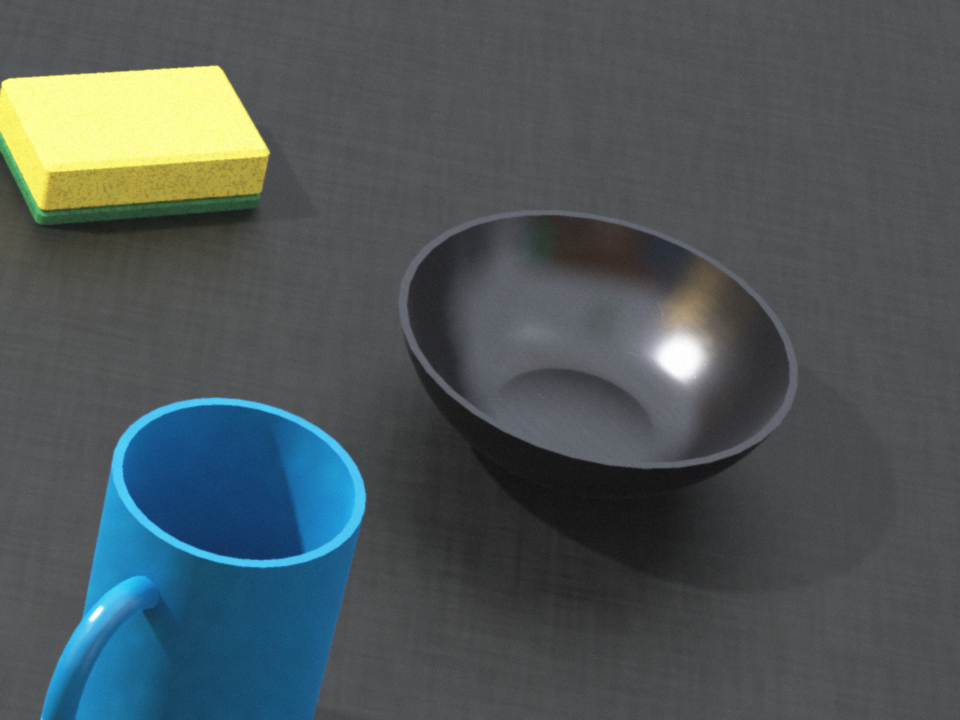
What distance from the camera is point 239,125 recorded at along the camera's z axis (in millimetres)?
1389

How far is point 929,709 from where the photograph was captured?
125.2cm

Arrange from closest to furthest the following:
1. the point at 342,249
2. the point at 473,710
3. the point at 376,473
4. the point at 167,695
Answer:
the point at 167,695 < the point at 473,710 < the point at 376,473 < the point at 342,249

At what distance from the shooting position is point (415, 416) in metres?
1.32

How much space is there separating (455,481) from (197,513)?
16.8cm

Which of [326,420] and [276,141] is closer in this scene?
[326,420]

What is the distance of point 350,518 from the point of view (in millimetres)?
1104

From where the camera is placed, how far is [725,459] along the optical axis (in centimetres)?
126.7

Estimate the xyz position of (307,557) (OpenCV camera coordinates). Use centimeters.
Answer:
(-5.0, 5.7, 107.4)

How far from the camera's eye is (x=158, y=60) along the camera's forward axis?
1460 millimetres

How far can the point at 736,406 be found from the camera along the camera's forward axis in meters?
1.33

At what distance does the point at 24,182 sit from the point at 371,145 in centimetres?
14.7

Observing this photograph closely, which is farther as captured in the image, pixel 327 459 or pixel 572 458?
pixel 572 458

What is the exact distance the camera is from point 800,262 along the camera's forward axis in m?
1.44

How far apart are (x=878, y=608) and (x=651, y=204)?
0.23 m

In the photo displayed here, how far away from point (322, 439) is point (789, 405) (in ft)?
0.78

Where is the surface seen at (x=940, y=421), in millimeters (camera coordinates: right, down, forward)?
(171, 23, 1381)
